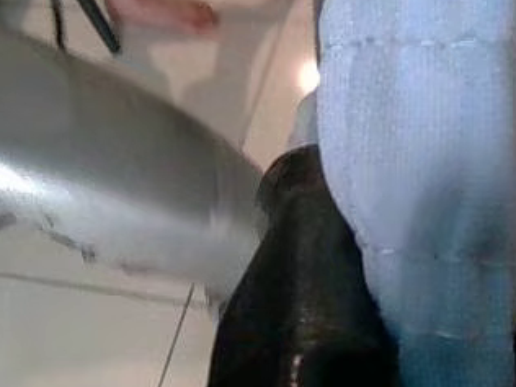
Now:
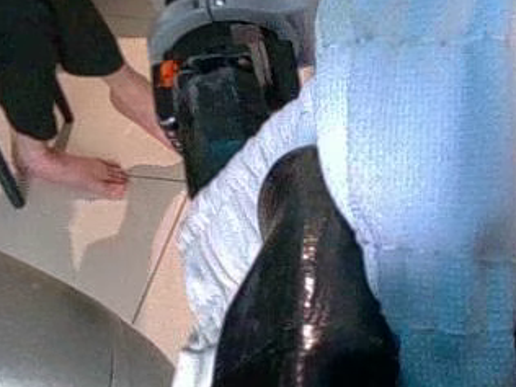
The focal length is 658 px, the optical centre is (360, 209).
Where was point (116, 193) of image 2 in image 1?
[208, 34]
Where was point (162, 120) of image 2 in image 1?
moved
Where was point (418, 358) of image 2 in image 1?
moved
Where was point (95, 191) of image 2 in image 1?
[187, 33]
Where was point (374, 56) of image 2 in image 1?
moved
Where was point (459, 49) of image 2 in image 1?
moved
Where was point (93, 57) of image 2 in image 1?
out of view
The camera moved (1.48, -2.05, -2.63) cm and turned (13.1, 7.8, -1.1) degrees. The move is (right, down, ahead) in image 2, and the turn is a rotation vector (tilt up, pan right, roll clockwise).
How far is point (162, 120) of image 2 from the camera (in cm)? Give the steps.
In image 1: it moved, so can't triangulate
Estimated depth ~ 27.3 cm
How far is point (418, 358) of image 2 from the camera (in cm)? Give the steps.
In image 1: it moved, so can't triangulate
Estimated depth ~ 5.8 cm
